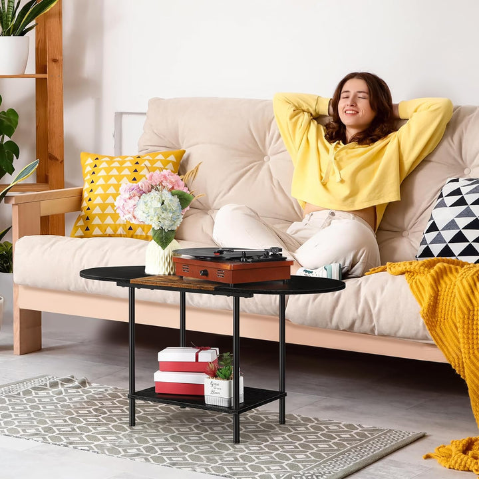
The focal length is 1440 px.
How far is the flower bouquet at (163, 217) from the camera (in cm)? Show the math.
Endpoints: (157, 170), (157, 275)
Physical size ≈ 29.4 cm
Size in the image = 275 - 170 = 105 px
Depth = focal length · physical size / size in the image = 1440 · 29.4 / 105 = 403.2 cm
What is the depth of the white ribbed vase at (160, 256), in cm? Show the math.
Endpoints: (152, 239), (152, 275)
Physical size ≈ 9.9 cm
Size in the image = 275 - 239 = 36 px
Depth = focal length · physical size / size in the image = 1440 · 9.9 / 36 = 396.0 cm
